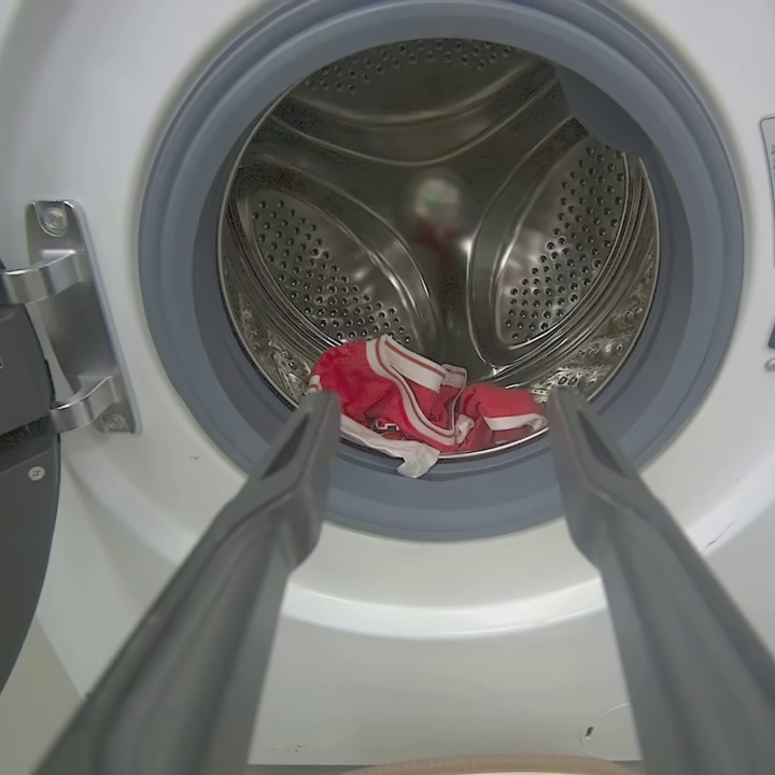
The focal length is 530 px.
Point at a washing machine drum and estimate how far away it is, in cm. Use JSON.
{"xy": [445, 211], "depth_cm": 66.3}
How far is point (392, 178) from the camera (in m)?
0.636
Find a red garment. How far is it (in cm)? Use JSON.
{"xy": [417, 412], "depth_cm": 46.1}
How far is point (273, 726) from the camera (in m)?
0.468
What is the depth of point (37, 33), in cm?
23.2
